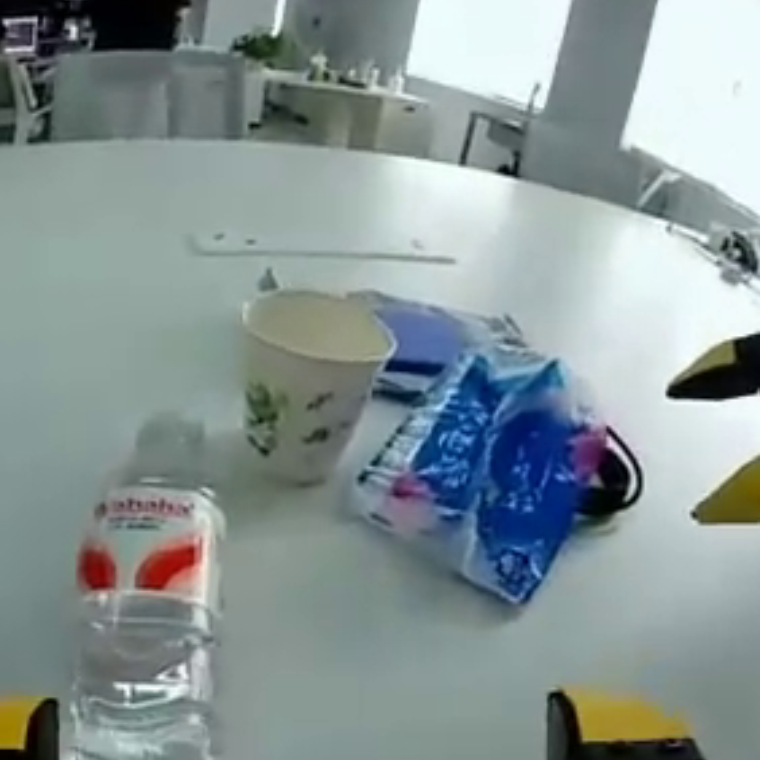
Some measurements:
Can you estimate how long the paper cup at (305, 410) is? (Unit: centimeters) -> 9.8 cm
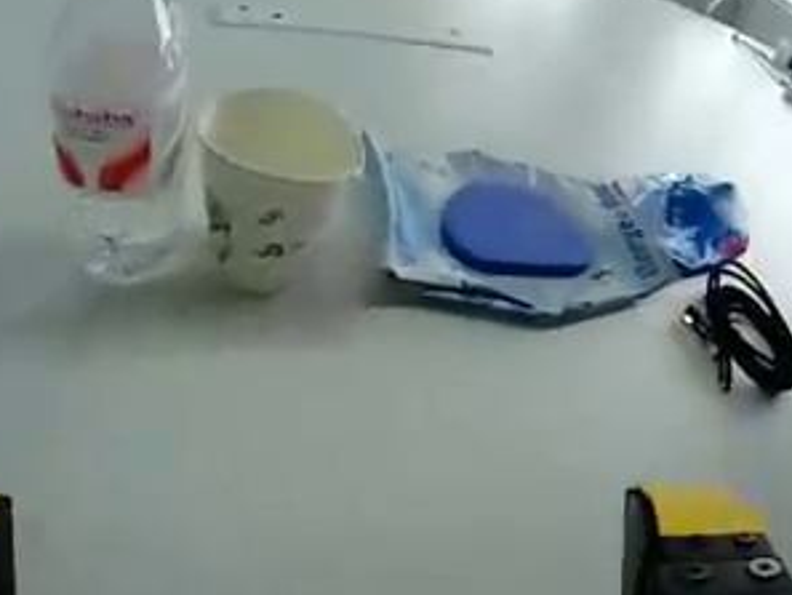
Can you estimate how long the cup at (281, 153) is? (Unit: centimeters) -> 8.9 cm
